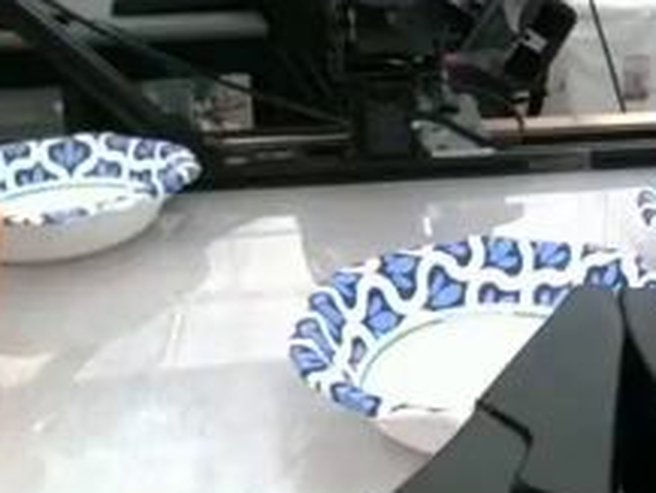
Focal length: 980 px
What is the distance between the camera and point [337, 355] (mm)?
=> about 465 millimeters
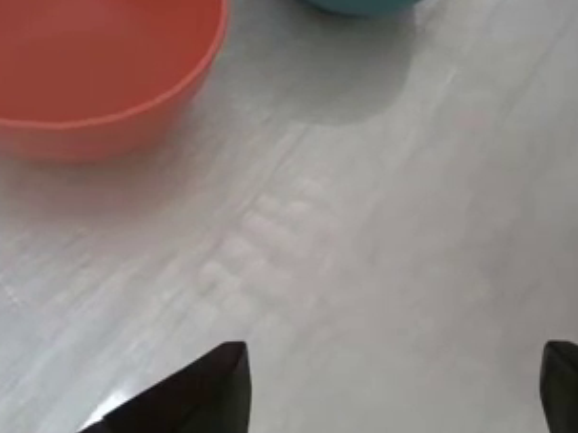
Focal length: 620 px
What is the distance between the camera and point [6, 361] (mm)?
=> about 285 millimeters
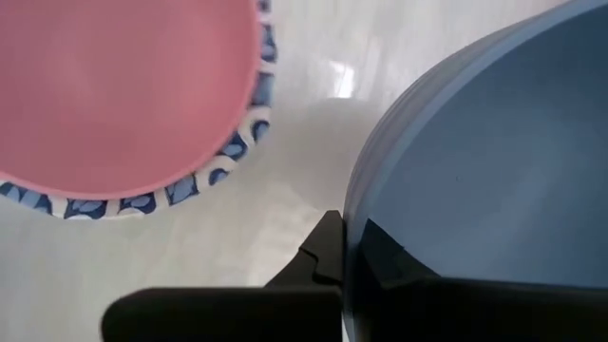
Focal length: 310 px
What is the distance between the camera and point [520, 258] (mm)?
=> about 134 millimeters
